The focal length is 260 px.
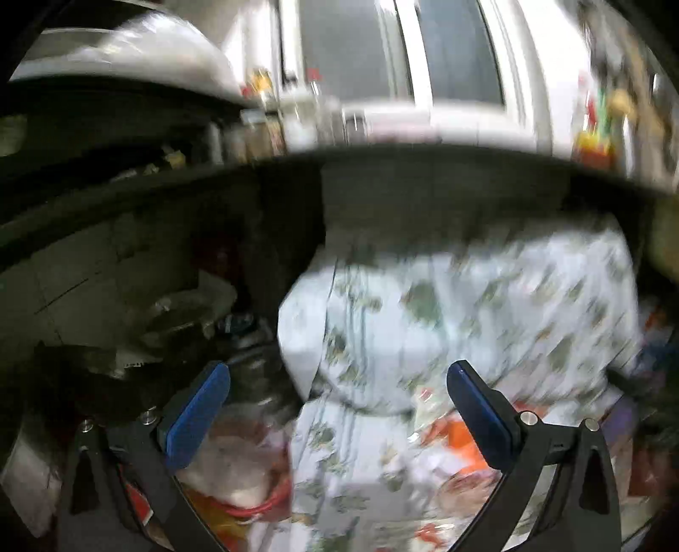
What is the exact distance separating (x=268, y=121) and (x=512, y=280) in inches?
22.06

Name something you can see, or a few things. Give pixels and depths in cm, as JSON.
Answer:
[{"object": "orange wrapper", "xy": [461, 442], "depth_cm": 33.5}]

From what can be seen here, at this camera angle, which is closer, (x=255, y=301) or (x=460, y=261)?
(x=460, y=261)

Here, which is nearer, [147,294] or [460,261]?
[460,261]

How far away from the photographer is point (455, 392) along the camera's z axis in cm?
10.1

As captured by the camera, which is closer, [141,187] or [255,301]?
[141,187]

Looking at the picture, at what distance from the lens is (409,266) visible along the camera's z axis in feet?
1.427

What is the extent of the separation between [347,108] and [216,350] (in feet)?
2.335

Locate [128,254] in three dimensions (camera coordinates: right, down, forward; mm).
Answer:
(-557, -83, 519)

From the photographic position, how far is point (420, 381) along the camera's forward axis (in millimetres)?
410

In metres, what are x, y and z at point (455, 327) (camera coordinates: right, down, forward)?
(0.200, 0.071, 0.412)

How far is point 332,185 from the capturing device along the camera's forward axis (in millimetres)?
667

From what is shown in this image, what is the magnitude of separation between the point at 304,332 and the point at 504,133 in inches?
30.21

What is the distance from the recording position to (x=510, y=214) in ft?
1.588

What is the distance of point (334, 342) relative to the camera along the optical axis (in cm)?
41.8

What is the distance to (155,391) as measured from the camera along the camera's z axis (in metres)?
0.385

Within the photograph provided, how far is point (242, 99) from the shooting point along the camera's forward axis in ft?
0.898

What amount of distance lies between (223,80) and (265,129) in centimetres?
23.5
